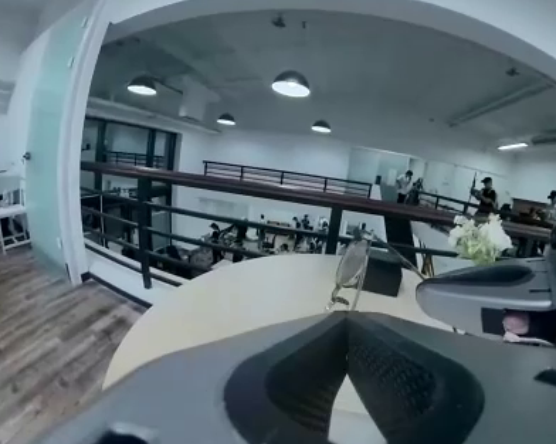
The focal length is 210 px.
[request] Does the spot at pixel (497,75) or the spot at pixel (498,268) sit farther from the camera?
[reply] the spot at pixel (497,75)
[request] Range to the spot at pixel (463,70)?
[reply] about 7.3 ft
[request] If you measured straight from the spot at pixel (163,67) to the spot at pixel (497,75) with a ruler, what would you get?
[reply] about 21.0 ft
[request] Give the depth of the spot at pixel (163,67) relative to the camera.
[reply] about 12.5 ft
